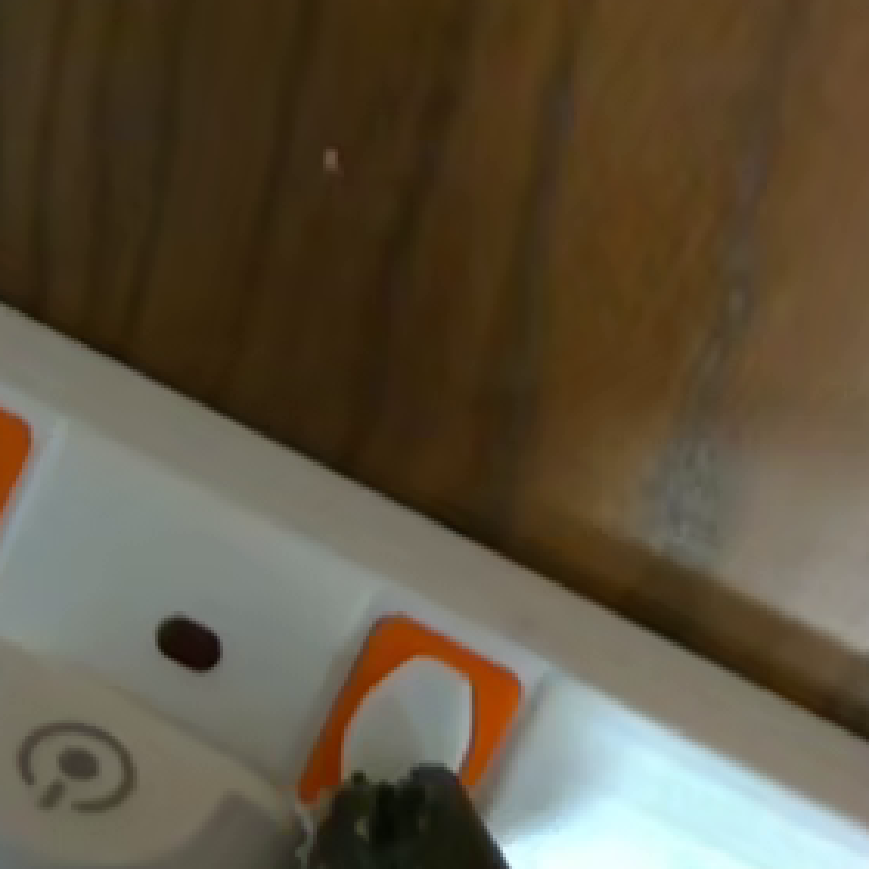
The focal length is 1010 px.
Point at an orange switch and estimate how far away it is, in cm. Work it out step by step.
Position in the image: (426, 702)
Edges: (339, 700), (481, 771)
Span in pixels = √((481 - 339)² + (771 - 700)²) = 159 px
Real span ≈ 1.6 cm
Distance from the camera = focal length · real span / span in pixels = 1010 · 1.6 / 159 = 10.2 cm
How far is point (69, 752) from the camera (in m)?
0.083
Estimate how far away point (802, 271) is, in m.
0.095
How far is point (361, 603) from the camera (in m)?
0.099
